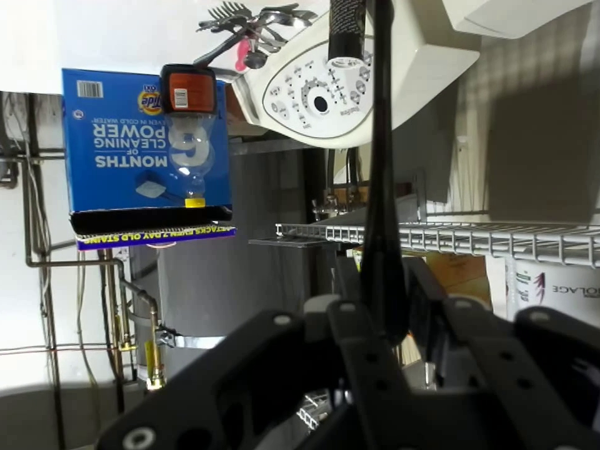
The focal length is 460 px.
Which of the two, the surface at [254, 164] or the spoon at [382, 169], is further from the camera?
surface at [254, 164]
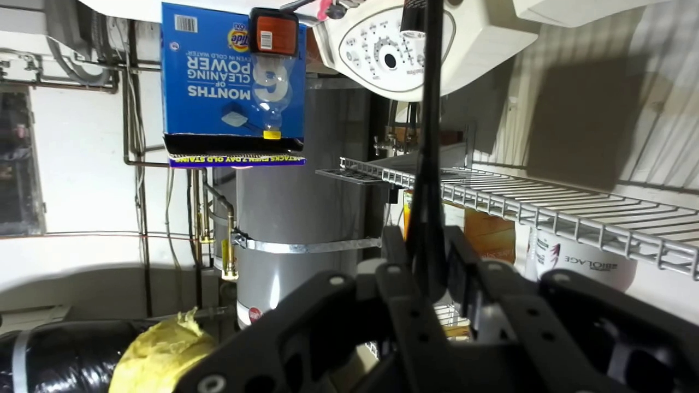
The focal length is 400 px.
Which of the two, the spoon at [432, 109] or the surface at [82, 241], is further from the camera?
surface at [82, 241]
